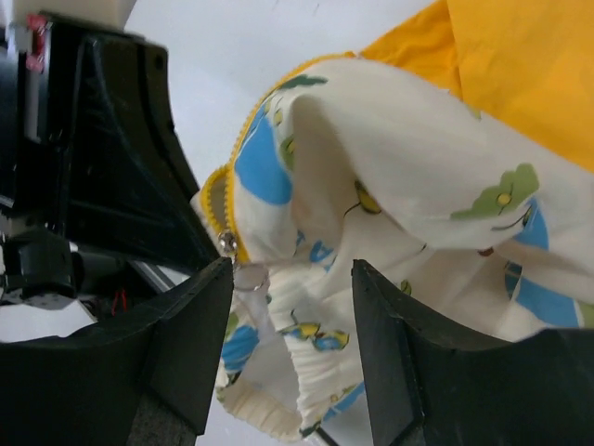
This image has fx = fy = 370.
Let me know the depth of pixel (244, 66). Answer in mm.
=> 470 mm
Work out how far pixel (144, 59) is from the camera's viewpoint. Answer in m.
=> 0.173 m
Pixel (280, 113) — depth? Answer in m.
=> 0.134 m
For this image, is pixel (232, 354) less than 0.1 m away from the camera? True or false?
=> false
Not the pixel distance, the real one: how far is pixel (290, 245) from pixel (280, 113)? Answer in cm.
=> 6.3 cm
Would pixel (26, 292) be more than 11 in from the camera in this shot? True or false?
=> true
